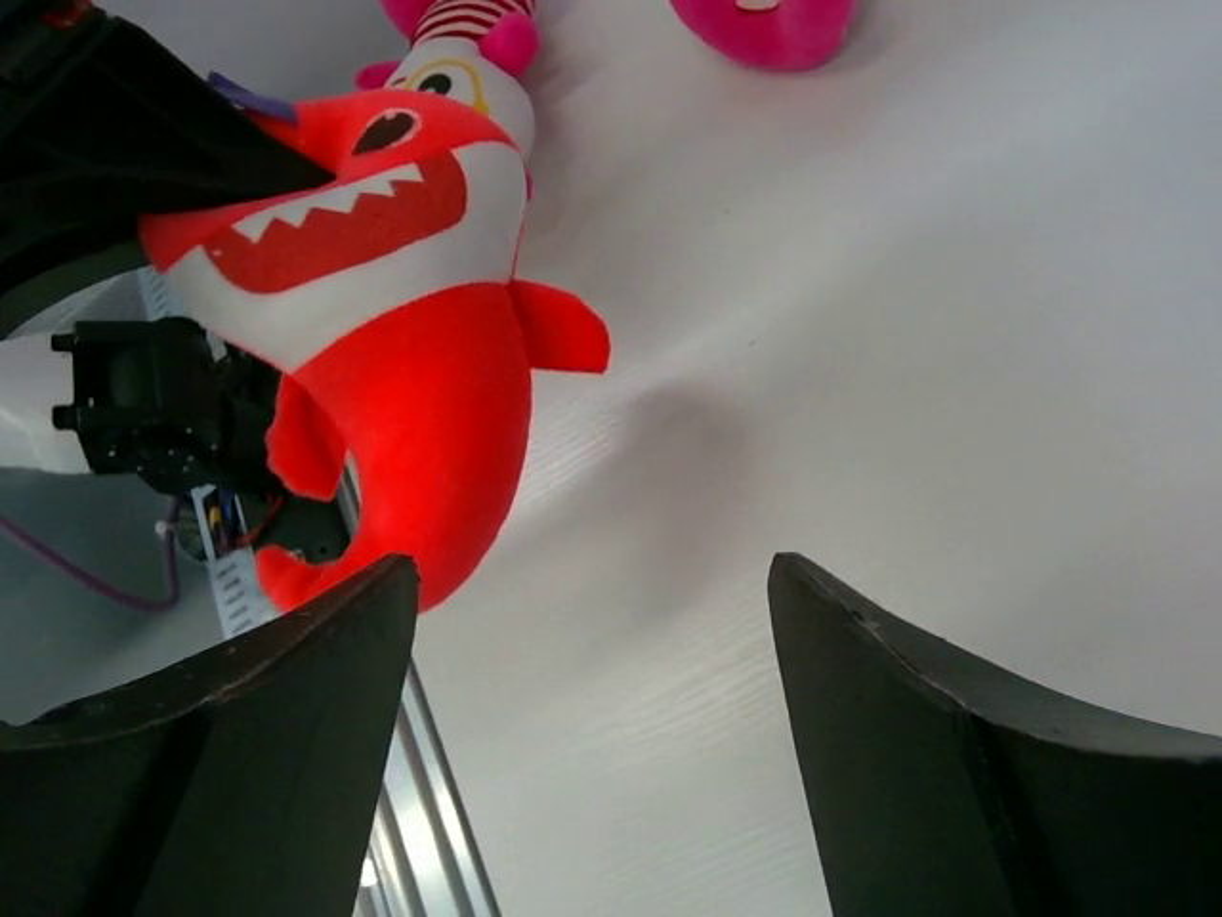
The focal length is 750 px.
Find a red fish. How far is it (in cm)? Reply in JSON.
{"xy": [371, 285], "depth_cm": 23.5}
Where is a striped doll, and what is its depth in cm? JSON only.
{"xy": [472, 48], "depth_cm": 46.5}
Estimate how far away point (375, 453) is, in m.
0.244
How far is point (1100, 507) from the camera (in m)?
0.341
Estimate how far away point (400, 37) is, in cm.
60.8
